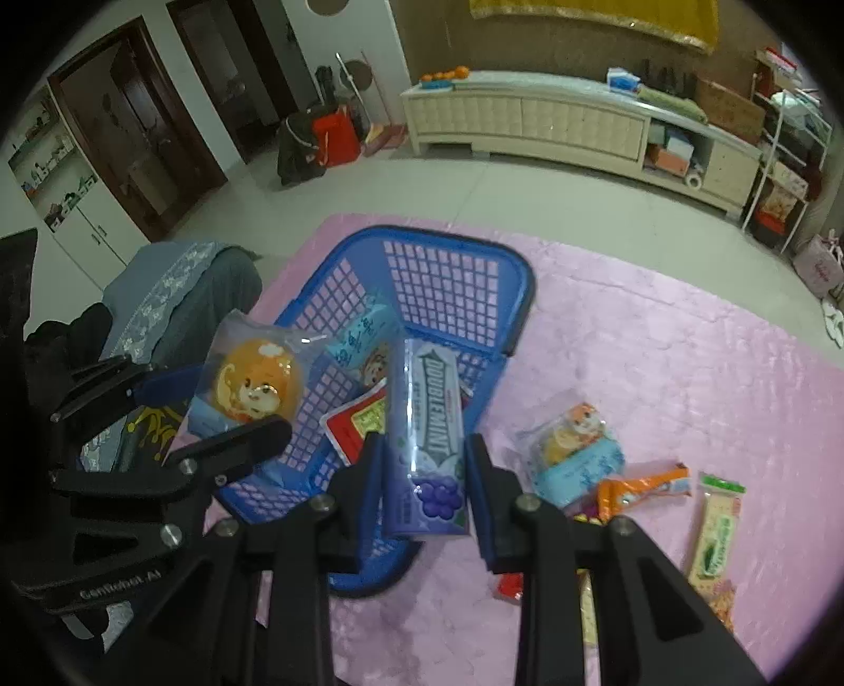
### Teleop here, how wide is the Doublemint gum pack at (x=423, y=473) so I can set the jaws?
(A) 2.7 cm (B) 1.4 cm (C) 4.9 cm (D) 0.8 cm
A

### Checking: how far is the red packet at (x=347, y=425) from my camera right now?
(A) 112.2 cm (B) 15.1 cm (C) 57.5 cm (D) 29.5 cm
D

### Could you tell me how far apart the Doublemint gum pack at (x=423, y=473) and the red packet at (x=347, y=425) really are?
(A) 21.2 cm (B) 38.0 cm
A

